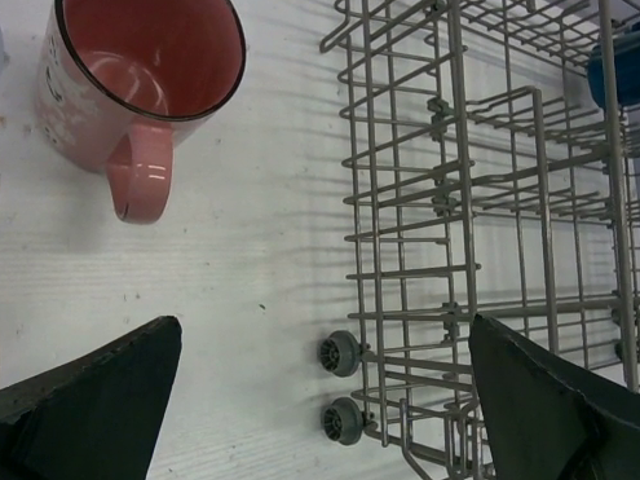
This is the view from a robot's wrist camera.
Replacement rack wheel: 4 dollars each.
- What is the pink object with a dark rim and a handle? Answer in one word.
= Mug
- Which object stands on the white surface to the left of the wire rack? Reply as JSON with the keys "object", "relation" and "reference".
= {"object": "pink mug", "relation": "left of", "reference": "wire rack"}
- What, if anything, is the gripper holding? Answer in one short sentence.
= The gripper isn't holding anything.
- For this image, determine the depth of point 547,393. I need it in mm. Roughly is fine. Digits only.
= 92
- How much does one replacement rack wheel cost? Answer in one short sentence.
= One replacement rack wheel costs 4 dollars.
